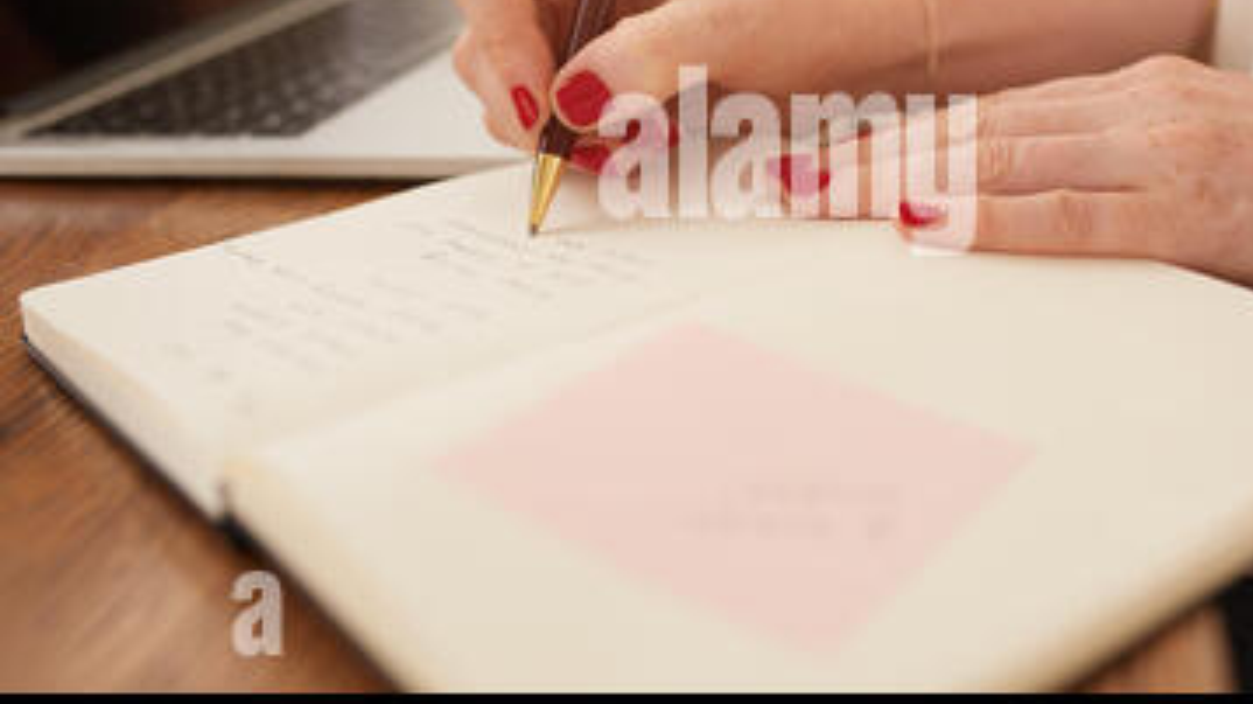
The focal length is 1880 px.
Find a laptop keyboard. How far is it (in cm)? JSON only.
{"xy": [285, 75], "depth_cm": 64.0}
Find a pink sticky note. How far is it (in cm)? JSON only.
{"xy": [743, 481], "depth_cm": 34.2}
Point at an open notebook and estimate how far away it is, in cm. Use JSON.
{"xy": [736, 443], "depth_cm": 35.2}
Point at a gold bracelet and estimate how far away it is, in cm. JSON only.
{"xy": [929, 19], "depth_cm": 58.5}
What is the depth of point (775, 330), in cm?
38.8
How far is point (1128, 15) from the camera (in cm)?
63.0
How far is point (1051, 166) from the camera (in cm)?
45.9
